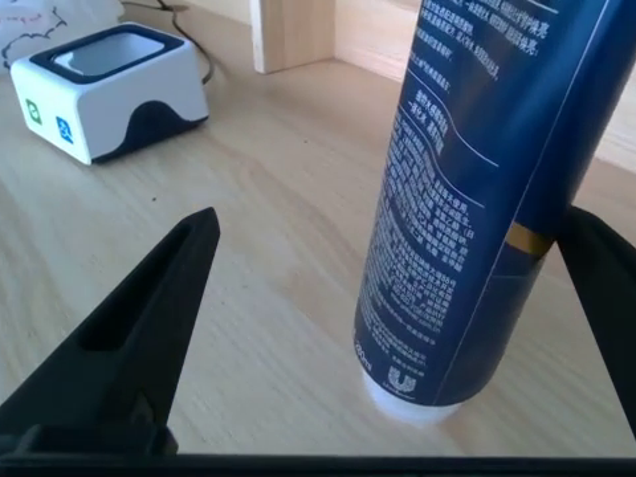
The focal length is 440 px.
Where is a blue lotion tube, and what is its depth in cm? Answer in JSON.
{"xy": [520, 66], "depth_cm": 8.2}
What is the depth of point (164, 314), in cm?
8.7
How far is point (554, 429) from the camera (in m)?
0.180
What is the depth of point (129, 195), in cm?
29.2
